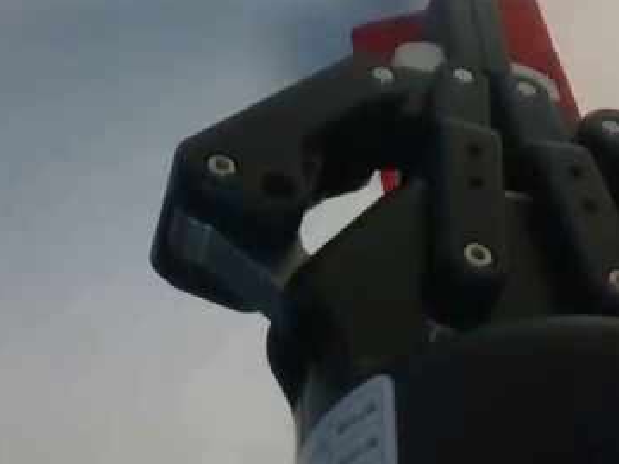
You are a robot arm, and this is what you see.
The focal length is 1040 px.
Prompt: What's the depth of point 340,97 in this frame?
Response: ~17.7 centimeters

Prompt: Is point 228,52 more distant from the camera than 10 centimeters? True or false?
Response: true

Prompt: For this image, determine the depth of point 118,232.
Response: ~34.4 centimeters

Prompt: depth of point 506,233
Response: ~14.4 centimeters

Prompt: Let me check the distance from point 164,325 to point 340,97.
Response: ~23.0 centimeters

Prompt: Say the depth of point 250,297.
Response: ~15.7 centimeters

Prompt: What distance separates point 390,435 from the camera?
Response: ~11.1 centimeters

